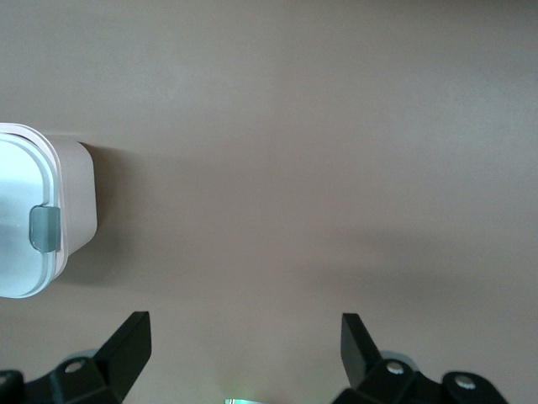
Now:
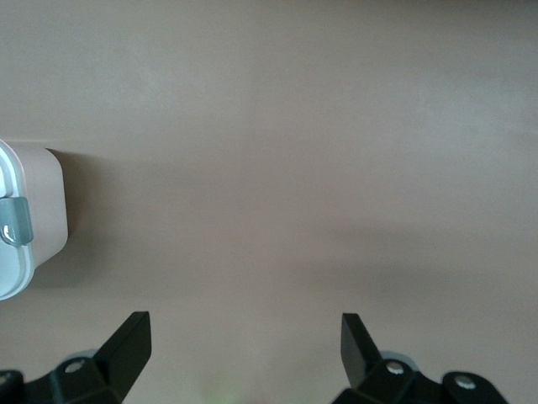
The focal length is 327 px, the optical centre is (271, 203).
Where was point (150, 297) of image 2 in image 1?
[173, 292]
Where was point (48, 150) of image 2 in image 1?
[81, 143]
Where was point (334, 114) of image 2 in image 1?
[363, 110]
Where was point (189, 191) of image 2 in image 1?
[215, 186]
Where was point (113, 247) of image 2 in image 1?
[140, 239]
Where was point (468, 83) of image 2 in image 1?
[504, 79]
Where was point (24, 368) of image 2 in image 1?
[54, 354]
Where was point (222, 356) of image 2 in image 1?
[243, 351]
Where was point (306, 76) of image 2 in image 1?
[335, 72]
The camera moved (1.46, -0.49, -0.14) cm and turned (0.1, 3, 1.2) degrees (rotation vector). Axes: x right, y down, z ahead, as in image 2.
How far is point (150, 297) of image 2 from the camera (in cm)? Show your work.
Match in image 1: (173, 292)
Lens distortion: small
Corrected for the turn = (173, 292) rotated by (-0.1, -3, -1.2) degrees = (156, 296)
Disparity in x = 156 - 150 = 6 px, too small to triangulate
Depth by eye: about 62.0 cm
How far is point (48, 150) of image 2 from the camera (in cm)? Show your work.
Match in image 1: (81, 143)
Lens distortion: small
Corrected for the turn = (81, 143) rotated by (-0.1, -3, -1.2) degrees = (56, 146)
Disparity in x = 56 - 48 = 8 px, too small to triangulate
Depth by eye: about 56.2 cm
